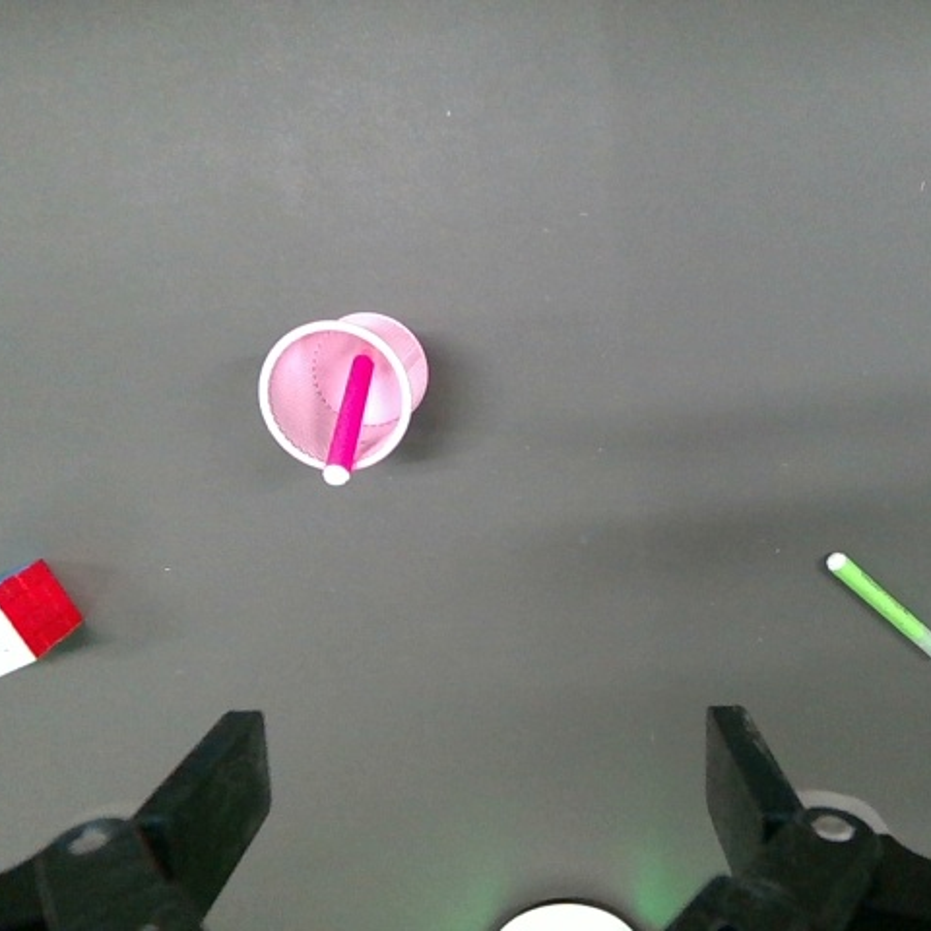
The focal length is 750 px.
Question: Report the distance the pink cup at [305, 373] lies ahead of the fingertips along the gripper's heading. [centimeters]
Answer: ~35.3 centimeters

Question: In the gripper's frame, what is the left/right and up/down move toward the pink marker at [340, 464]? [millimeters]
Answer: 104 millimeters to the left, 44 millimeters up

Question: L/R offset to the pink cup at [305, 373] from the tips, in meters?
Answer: 0.147 meters to the left

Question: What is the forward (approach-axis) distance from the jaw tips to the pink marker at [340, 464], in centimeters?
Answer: ~27.5 centimeters

